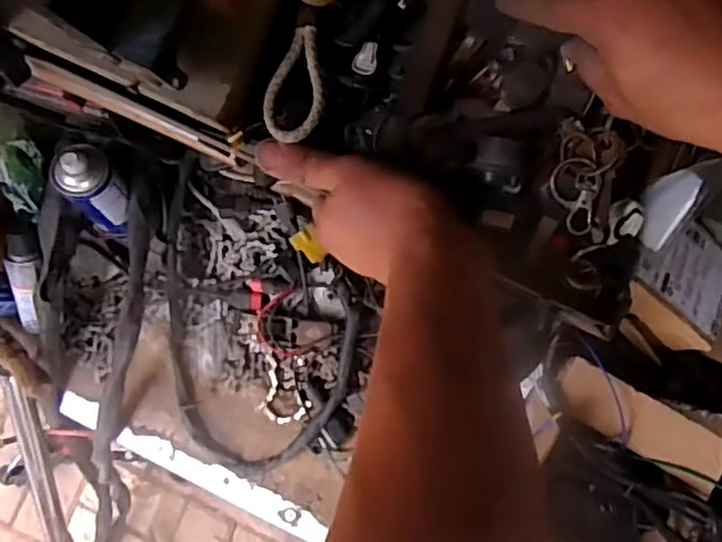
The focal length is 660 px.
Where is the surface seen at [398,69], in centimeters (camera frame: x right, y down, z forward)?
(2.1, -11.3, 36.1)

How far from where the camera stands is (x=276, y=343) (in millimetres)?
915

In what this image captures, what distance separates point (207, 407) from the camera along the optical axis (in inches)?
37.56

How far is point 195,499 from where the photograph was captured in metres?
1.277

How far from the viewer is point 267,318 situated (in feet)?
2.956

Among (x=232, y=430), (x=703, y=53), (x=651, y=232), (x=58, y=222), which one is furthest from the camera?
(x=232, y=430)

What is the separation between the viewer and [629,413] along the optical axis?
1.677ft

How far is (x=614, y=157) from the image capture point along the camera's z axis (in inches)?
13.01

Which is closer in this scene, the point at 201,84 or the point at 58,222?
the point at 201,84

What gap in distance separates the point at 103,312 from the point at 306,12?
28.33 inches

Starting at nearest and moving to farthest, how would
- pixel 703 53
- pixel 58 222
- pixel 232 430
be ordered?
pixel 703 53 < pixel 58 222 < pixel 232 430

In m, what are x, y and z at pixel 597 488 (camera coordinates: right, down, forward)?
(0.190, 0.173, 0.522)

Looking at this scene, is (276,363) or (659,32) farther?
(276,363)

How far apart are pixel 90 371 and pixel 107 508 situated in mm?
372

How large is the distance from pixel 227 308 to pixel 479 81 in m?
0.632

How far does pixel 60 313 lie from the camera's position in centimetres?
92.3

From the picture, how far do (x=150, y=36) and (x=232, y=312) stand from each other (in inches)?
25.60

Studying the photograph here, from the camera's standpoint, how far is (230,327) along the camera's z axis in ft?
3.083

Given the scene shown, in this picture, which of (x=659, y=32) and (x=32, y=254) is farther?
(x=32, y=254)

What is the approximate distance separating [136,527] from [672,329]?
3.535 feet

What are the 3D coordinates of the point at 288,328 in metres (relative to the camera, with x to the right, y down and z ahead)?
(-0.096, 0.076, 0.909)

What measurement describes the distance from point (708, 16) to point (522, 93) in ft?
0.397

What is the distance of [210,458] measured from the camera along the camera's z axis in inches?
37.42
